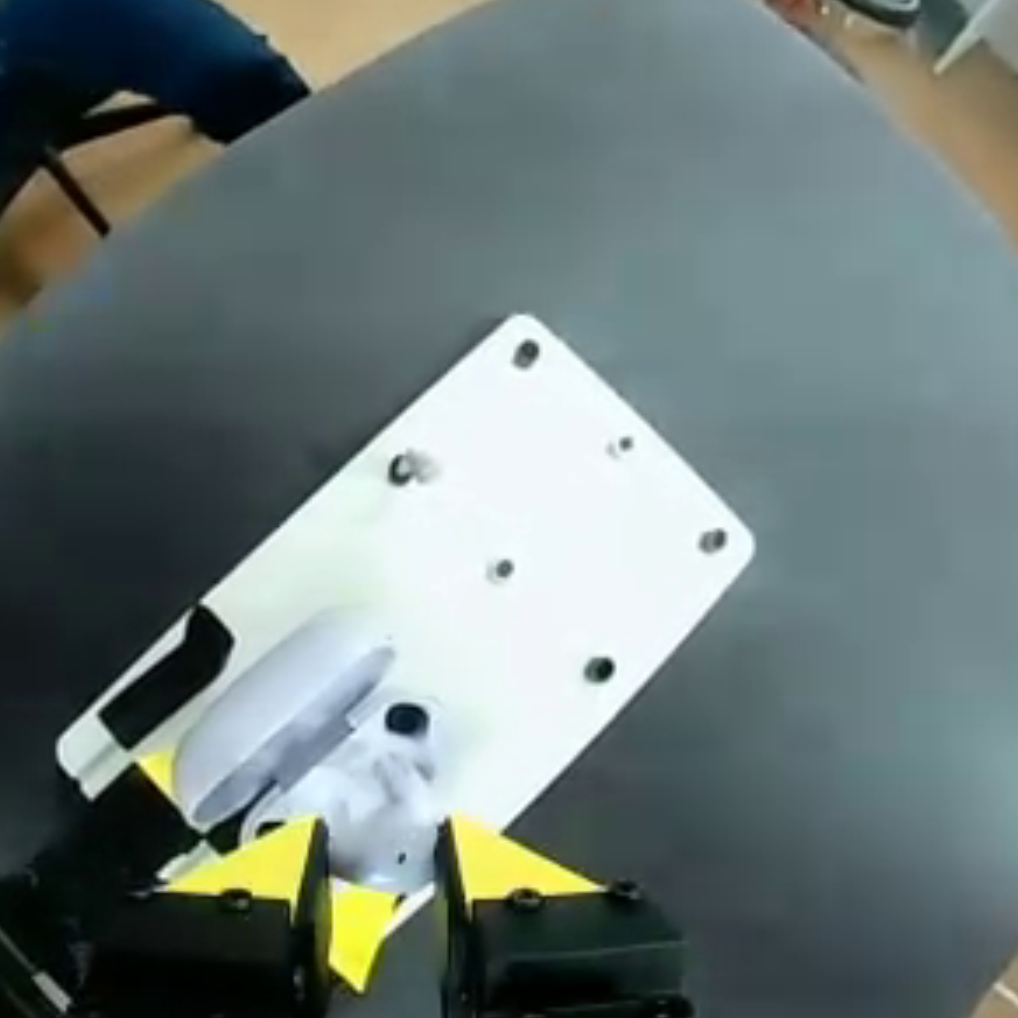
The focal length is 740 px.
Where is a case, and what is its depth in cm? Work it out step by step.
Position in the image: (295, 718)
Edges: (239, 675), (317, 761)
Size in the image = √((317 − 239)² + (761 − 675)²) = 116 px
True size ≈ 2.1 cm
Distance = focal length × true size / size in the image = 740 × 2.1 / 116 = 13.4 cm
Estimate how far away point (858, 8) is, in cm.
106.5
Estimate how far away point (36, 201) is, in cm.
117.5
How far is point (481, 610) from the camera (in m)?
0.313
